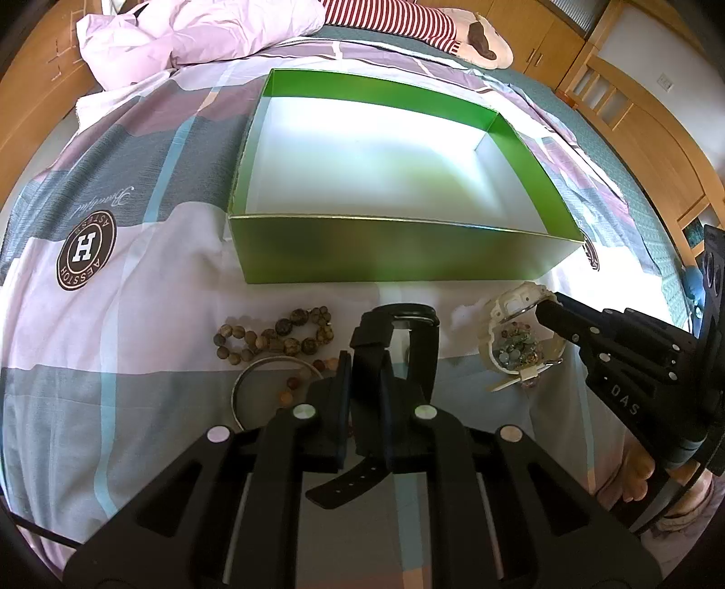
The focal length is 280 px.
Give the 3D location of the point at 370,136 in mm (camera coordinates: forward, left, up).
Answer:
(288, -10, 175)

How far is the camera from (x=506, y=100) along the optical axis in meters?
0.46

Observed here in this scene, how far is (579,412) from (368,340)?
24.9 cm

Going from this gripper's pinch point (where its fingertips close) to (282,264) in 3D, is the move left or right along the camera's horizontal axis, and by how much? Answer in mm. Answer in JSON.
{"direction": "left", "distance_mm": 48}

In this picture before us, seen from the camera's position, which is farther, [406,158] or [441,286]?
[406,158]

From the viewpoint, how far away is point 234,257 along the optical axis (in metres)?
0.19

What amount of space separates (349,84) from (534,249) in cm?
23.7

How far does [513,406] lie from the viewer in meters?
0.18

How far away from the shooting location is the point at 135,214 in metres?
0.18

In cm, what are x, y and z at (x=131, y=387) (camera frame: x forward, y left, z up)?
(12.8, 15.3, -6.6)

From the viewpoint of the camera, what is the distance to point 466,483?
0.154 feet

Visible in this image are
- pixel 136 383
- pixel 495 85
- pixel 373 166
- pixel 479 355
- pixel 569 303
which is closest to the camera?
pixel 136 383

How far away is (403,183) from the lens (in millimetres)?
263

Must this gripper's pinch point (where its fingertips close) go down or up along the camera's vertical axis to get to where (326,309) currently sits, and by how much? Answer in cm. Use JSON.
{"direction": "up", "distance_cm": 2.1}

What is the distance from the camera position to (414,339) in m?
0.13

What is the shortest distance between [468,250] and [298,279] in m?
0.12

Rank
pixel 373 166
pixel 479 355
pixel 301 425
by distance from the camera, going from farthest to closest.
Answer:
1. pixel 373 166
2. pixel 479 355
3. pixel 301 425

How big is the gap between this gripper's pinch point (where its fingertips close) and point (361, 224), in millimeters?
68

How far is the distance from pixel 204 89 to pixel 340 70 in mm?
235

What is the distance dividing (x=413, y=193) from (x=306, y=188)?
0.337 ft

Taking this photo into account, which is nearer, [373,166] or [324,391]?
[324,391]

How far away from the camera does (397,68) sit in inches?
17.55

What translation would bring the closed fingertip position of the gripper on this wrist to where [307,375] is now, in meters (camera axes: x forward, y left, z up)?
(0.035, 0.034, -0.019)

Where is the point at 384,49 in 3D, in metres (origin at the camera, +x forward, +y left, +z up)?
(0.490, -0.053, 0.581)

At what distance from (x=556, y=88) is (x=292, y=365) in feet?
6.10

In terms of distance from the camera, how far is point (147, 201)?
18.8 centimetres

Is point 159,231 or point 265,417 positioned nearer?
point 265,417
